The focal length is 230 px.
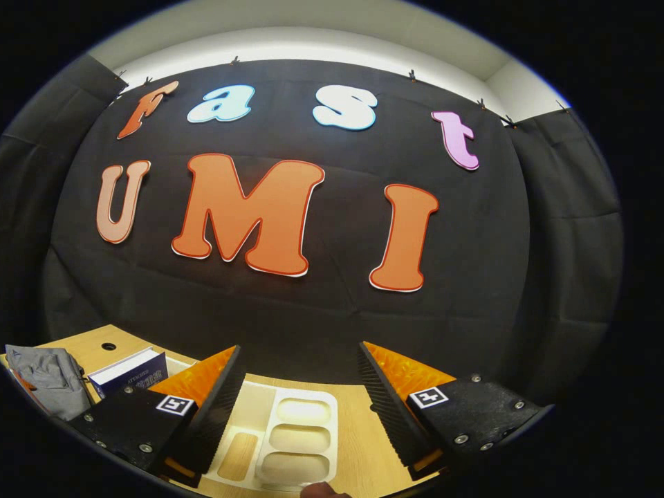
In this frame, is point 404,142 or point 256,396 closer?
point 256,396

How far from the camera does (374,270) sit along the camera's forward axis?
1.709 feet

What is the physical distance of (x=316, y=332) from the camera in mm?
520

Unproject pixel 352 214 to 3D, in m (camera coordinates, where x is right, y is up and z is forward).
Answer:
(0.049, 0.091, 0.505)

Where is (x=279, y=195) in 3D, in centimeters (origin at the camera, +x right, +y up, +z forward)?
(-11.5, 13.9, 47.8)

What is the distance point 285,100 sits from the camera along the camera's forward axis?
1.607 ft

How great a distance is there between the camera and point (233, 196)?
0.46 m

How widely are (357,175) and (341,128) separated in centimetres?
15.8

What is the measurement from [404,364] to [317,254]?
406 millimetres

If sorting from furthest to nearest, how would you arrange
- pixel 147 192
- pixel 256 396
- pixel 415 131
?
pixel 415 131 > pixel 147 192 > pixel 256 396

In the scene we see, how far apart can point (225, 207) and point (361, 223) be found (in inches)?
12.56

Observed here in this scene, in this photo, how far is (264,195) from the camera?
18.63 inches

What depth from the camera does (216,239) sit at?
0.47 m

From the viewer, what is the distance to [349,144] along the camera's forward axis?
0.50 m

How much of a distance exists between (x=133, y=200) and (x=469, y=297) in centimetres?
104.8

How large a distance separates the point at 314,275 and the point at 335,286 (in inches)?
2.23

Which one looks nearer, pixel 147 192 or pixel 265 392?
pixel 265 392

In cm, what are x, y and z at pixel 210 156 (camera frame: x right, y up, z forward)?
(-29.6, 27.4, 45.6)

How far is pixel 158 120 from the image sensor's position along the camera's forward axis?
1.457 feet

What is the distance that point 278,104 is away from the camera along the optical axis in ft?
1.60

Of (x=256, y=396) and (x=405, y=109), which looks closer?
(x=256, y=396)

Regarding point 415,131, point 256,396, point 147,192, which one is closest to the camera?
point 256,396

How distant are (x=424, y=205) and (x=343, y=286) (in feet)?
1.02
